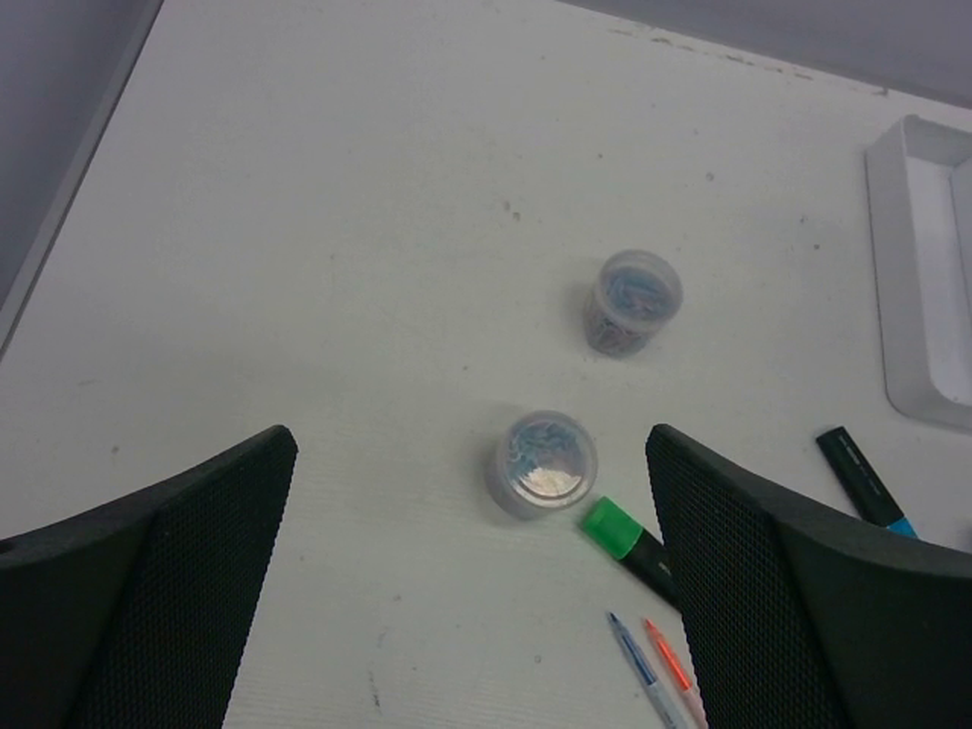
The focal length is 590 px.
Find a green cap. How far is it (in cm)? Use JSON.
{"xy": [615, 532], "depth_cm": 37.3}
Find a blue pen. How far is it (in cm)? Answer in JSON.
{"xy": [656, 691], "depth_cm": 35.6}
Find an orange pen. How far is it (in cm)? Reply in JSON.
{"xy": [665, 649], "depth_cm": 36.6}
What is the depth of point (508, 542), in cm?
37.5
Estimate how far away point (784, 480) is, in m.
0.422
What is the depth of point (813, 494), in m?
0.422
